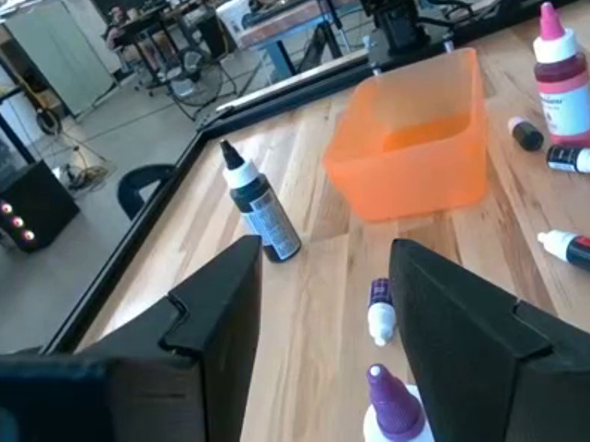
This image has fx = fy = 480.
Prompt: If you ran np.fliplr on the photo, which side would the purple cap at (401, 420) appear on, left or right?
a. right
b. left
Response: b.

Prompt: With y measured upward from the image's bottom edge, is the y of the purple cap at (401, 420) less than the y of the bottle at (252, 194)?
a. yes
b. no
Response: a.

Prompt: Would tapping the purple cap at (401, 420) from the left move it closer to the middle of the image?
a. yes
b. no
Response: b.

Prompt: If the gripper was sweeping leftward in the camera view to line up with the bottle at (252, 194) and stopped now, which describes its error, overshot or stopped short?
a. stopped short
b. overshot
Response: a.

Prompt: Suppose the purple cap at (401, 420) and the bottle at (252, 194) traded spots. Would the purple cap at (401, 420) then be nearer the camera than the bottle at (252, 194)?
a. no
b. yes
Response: a.

